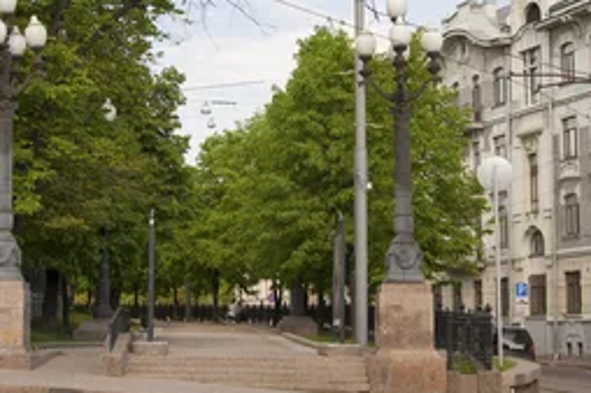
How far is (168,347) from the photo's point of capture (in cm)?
3201

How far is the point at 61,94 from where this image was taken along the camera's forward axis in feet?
98.8

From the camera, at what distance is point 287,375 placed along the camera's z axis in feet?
85.4

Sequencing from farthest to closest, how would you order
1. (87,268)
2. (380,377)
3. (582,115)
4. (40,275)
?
(582,115), (87,268), (40,275), (380,377)

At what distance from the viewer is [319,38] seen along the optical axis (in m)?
53.0

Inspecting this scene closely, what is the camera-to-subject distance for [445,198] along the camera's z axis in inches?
2143

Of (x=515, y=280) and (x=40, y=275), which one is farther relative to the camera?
(x=515, y=280)

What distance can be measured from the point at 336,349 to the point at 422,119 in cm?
2456

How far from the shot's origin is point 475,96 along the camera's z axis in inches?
2926

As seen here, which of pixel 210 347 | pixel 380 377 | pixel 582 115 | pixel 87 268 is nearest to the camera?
pixel 380 377

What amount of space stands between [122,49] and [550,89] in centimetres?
3728

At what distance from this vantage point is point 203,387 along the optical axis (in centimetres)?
2394

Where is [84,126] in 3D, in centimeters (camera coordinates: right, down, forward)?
(-478, -158, 3375)

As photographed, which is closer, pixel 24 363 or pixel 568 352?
pixel 24 363

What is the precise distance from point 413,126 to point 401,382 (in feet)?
97.2

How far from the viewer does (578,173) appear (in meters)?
65.3

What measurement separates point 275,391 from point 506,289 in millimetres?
50617

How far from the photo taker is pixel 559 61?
6668 centimetres

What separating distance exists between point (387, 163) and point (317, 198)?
2.68 m

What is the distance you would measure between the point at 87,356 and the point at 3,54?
271 inches

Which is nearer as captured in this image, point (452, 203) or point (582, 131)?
point (452, 203)

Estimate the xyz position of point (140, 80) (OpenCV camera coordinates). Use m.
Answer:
(-3.72, -2.79, 35.69)

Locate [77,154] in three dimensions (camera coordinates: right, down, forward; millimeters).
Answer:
(-4720, -911, 32321)
